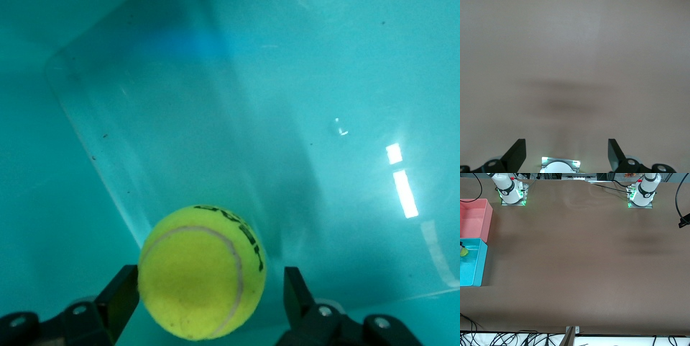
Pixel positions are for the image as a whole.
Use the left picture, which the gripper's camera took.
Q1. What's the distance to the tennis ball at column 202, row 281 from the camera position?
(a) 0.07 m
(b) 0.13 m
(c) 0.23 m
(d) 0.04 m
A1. b

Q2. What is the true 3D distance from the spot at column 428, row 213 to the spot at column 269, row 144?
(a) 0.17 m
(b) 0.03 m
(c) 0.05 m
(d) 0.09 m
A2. d

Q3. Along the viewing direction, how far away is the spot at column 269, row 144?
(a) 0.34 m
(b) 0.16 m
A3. b

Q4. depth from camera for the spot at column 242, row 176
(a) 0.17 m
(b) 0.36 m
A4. a

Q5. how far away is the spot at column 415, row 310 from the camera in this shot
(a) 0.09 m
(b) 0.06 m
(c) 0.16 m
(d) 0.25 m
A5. c

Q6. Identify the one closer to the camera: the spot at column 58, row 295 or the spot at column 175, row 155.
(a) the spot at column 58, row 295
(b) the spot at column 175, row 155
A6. a

